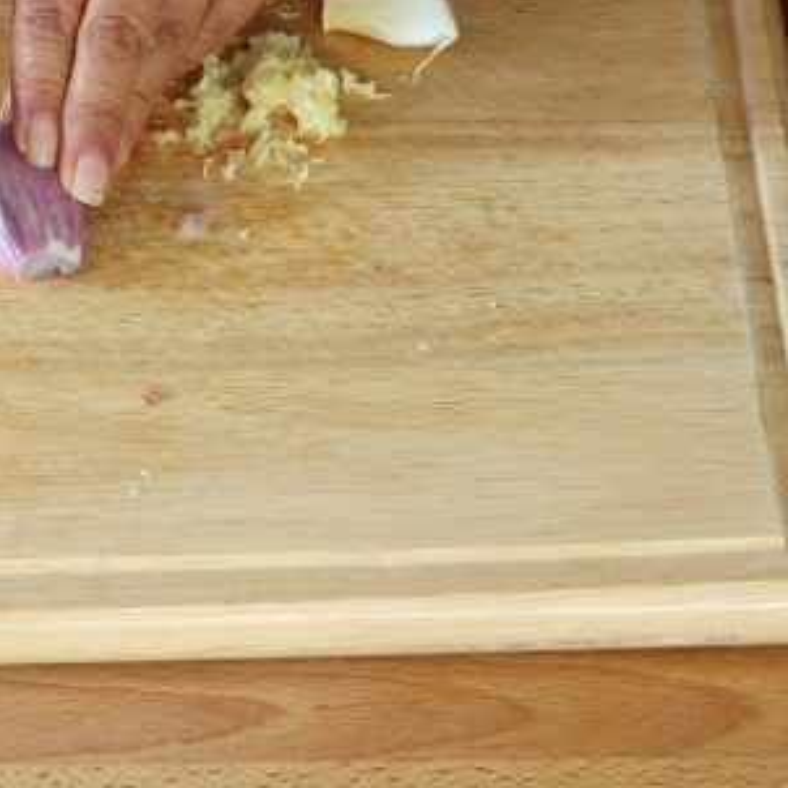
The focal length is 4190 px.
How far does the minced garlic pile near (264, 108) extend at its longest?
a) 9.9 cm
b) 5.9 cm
b
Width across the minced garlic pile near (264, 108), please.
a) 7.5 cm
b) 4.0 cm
b
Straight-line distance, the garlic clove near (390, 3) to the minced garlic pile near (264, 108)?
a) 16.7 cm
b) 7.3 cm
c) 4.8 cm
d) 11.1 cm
c
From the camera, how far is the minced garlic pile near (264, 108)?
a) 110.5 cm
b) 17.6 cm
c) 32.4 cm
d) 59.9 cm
a
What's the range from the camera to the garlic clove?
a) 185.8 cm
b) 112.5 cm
b
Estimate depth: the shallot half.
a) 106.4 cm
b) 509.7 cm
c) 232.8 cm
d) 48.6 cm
a
